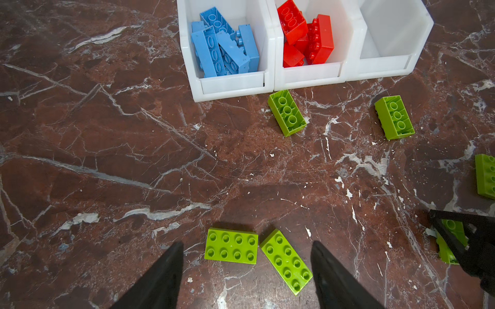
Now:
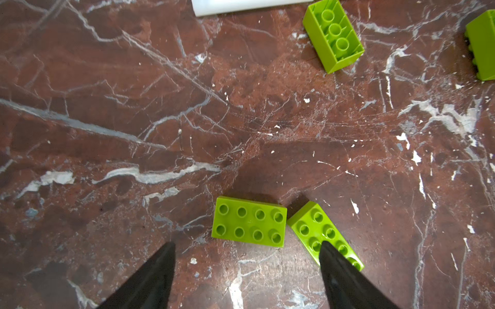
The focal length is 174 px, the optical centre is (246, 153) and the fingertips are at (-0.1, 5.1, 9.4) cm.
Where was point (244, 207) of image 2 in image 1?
[228, 235]
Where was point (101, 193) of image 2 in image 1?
[119, 229]
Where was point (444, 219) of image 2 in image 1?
[371, 238]
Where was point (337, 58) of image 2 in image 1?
[289, 129]
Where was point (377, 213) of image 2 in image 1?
[324, 235]
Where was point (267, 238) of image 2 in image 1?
[244, 258]
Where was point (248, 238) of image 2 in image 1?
[230, 258]
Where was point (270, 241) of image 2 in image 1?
[246, 260]
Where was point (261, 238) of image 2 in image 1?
[240, 258]
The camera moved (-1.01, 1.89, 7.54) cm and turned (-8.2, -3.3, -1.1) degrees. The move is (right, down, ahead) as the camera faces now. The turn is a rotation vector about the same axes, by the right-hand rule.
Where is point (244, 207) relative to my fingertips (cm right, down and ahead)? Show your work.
Same point in image 1: (228, 235)
Lens distortion: small
Without the rotation = (228, 235) rotated by (8.2, 3.3, 1.1) degrees = (238, 206)
Parallax in x = 238 − 244 = -6 px, too small to triangulate
Estimated depth ≈ 15.0 cm
Right of the camera ≈ -0.2 cm
Down from the camera ≈ 4.3 cm
Offset = (right, down, depth) − fingertips = (-0.2, 4.3, 15.0) − (-0.1, 5.1, 9.4) = (-0.1, -0.8, 5.6) cm
Between the fingers? no
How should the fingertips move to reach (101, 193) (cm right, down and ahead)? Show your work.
Same point in image 1: (119, 229)
Lens distortion: small
Without the rotation = (119, 229) rotated by (8.2, 3.3, 1.1) degrees = (138, 197)
Parallax in x = 138 − 101 = 37 px
Pixels from centre = 138 − 246 = -108 px
Depth = (focal length × move right − pixels from centre × move ahead) ÷ parallax = (174 × (-1.01) − (-108) × 7.54) ÷ 37 = (-175.74 − (-814.32)) ÷ 37 = 638.58 ÷ 37 = 17.3 cm
Right of the camera ≈ -14.5 cm
Down from the camera ≈ 3.7 cm
Offset = (right, down, depth) − fingertips = (-14.5, 3.7, 17.3) − (-0.1, 5.1, 9.4) = (-14.4, -1.4, 7.9) cm
Between the fingers? no
